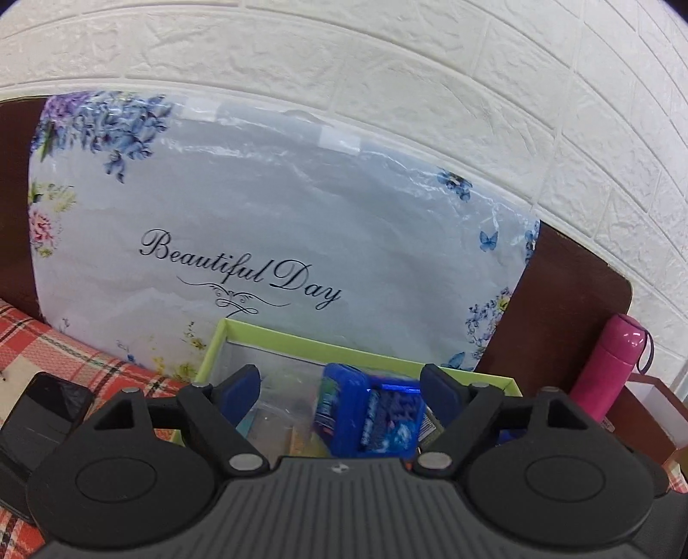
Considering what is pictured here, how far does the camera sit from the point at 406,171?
0.22m

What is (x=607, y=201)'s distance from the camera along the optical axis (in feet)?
0.82

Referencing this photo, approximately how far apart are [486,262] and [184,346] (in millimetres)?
281

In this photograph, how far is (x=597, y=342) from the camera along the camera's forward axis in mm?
287

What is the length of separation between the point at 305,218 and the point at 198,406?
0.17 meters

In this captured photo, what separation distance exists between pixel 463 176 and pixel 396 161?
0.212ft

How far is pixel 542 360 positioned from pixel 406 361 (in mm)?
176

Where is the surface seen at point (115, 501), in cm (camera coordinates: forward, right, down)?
(3.9, -4.2, 4.0)

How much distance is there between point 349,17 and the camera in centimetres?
18.3

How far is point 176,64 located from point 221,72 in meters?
0.04

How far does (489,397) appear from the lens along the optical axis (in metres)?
0.09

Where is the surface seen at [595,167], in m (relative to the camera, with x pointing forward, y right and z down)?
(0.234, 0.268, -0.129)

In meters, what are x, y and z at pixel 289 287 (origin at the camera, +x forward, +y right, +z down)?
(0.251, -0.039, -0.002)

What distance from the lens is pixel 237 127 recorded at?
19.9 cm

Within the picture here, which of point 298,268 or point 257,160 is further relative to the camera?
point 298,268

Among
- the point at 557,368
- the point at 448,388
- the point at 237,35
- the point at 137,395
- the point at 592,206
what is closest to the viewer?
the point at 137,395

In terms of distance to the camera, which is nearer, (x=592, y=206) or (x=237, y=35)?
(x=237, y=35)

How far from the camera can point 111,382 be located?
23.9 cm

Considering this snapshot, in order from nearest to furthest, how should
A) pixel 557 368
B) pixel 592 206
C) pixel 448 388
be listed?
1. pixel 448 388
2. pixel 592 206
3. pixel 557 368

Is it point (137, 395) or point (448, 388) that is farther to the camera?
point (448, 388)

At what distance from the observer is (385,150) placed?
0.707ft

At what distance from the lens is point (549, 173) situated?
0.24m

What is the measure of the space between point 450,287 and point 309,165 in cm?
14.9
